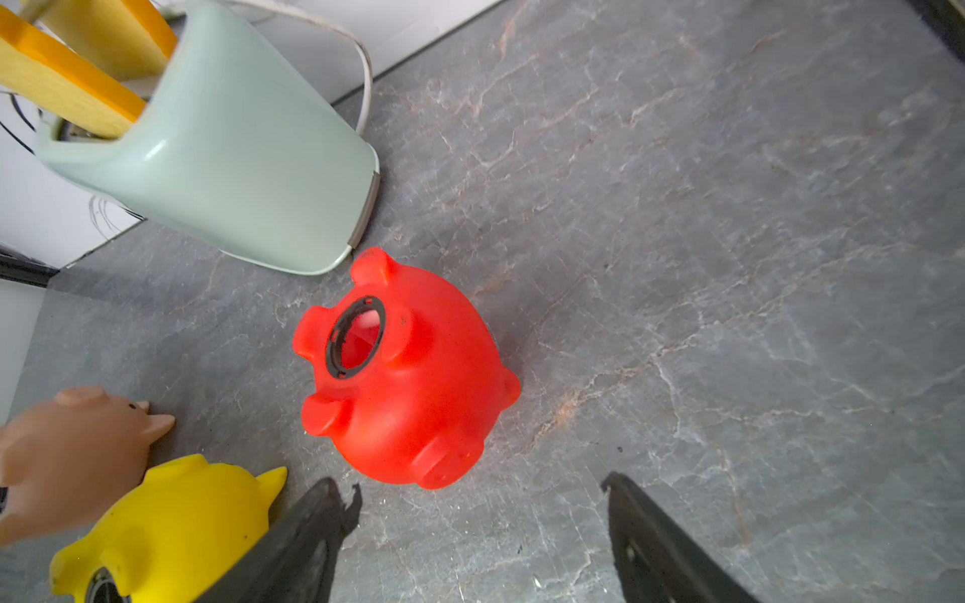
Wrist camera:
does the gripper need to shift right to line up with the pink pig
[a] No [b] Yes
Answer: [a]
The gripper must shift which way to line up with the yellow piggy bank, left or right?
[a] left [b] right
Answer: [a]
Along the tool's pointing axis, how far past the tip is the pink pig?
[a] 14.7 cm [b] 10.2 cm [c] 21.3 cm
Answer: [a]
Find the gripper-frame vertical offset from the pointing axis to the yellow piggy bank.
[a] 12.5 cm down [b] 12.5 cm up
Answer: [a]
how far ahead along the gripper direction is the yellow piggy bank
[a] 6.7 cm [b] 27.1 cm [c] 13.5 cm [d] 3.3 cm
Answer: [a]
